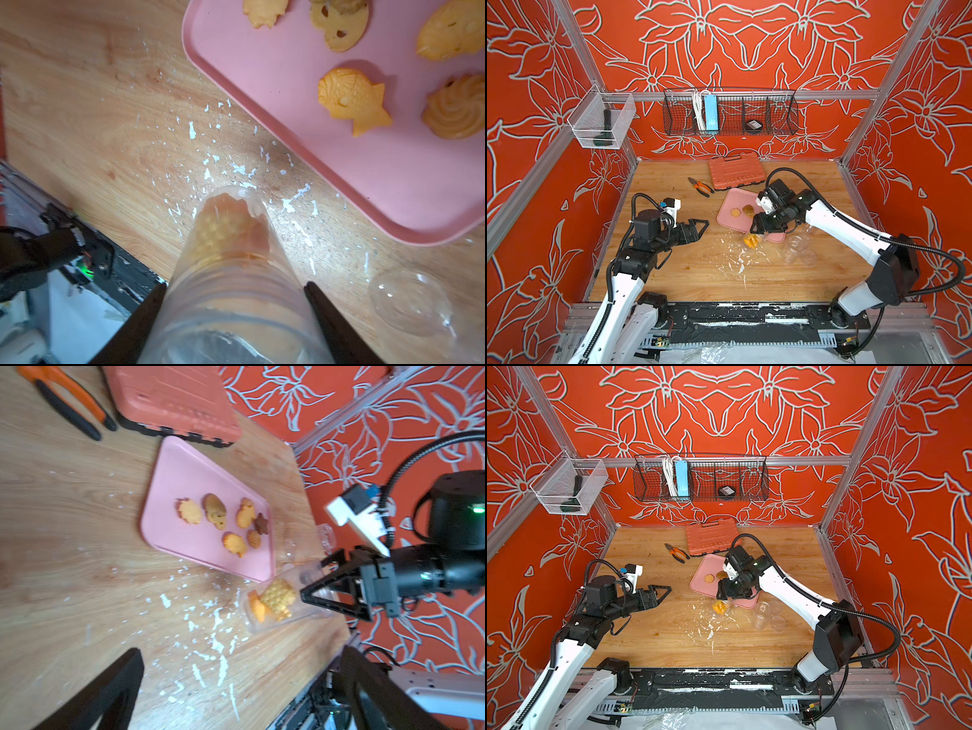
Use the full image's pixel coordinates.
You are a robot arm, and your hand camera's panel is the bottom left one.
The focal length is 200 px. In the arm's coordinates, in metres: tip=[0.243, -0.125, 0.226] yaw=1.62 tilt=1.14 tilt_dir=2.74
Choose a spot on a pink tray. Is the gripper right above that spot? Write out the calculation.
Pink tray: pixel (184, 470)
Where the gripper would land: (112, 658)
Error right in the picture: about 0.045 m
Error up in the picture: about 0.300 m
Picture right, in the arm's axes = (cos(yaw), sin(yaw)) = (cos(1.62), sin(1.62)) = (-0.049, 0.999)
Picture up, in the arm's axes = (-sin(yaw), cos(yaw)) = (-0.999, -0.049)
Move = error right * picture right + error up * picture up = 0.045 * (-0.049, 0.999) + 0.300 * (-0.999, -0.049) = (-0.302, 0.030) m
Target = tip + move = (0.243, -0.125) + (-0.302, 0.030) = (-0.059, -0.095) m
Distance to move = sqrt((-0.302)^2 + 0.030^2) = 0.303 m
Lined up (within 0.02 m)? 0.303 >= 0.02, so no
